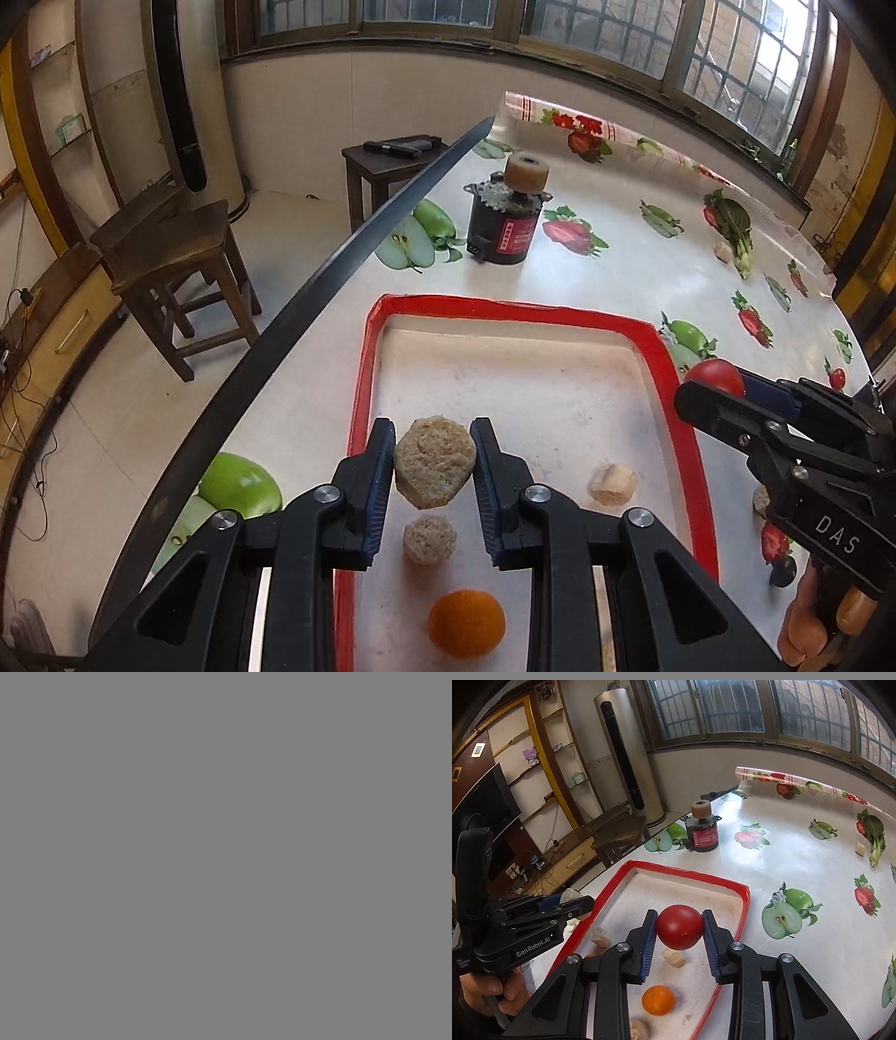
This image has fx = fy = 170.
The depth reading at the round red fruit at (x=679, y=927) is 4 inches.
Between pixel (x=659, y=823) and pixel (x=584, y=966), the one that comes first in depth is pixel (x=584, y=966).
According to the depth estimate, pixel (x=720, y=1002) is 6 inches from the camera.
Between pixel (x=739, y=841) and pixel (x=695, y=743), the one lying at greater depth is pixel (x=695, y=743).
